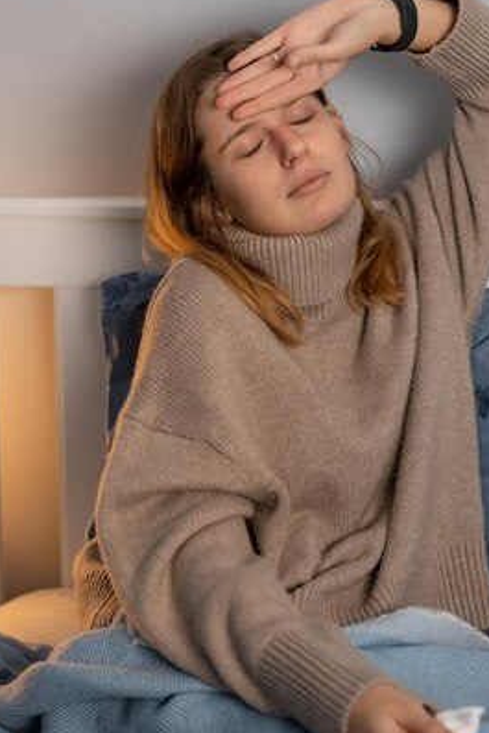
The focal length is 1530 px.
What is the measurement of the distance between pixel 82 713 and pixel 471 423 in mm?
467

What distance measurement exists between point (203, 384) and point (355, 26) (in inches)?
14.8

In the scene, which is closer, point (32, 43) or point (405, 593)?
point (405, 593)

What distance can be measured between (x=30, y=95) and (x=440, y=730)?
97cm

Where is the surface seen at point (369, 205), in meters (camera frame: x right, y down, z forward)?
(0.13, -0.16, 1.52)

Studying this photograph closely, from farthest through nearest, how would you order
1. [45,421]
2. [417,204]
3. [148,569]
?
[45,421], [417,204], [148,569]

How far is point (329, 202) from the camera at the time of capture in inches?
55.4

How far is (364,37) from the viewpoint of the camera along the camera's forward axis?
4.75ft

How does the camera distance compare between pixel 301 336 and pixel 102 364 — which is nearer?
pixel 301 336

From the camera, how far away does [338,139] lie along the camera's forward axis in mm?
1432

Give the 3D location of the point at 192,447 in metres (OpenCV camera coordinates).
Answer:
(-0.05, 0.07, 1.36)

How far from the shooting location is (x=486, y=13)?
1499mm

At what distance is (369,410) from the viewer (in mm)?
1445

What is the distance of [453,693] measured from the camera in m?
1.25

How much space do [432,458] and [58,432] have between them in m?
0.56

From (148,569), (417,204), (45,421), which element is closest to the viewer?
(148,569)

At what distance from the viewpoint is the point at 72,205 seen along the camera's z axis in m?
1.70

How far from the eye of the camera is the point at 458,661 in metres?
1.28

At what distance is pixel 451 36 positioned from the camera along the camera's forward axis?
149 cm

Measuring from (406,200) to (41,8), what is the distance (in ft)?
1.62

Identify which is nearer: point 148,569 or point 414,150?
point 148,569

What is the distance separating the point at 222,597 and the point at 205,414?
180 mm

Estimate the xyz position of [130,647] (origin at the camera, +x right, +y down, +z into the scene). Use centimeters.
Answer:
(-10, 24, 132)
